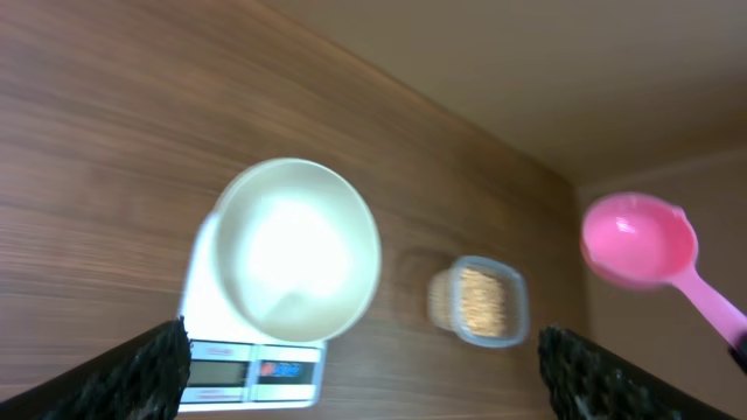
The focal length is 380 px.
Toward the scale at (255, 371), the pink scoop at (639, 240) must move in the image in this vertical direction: down.
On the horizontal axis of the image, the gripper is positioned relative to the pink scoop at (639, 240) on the left.
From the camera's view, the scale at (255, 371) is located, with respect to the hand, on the left.
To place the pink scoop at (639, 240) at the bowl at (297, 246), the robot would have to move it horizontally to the left in the image.
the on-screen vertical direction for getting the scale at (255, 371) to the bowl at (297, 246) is up
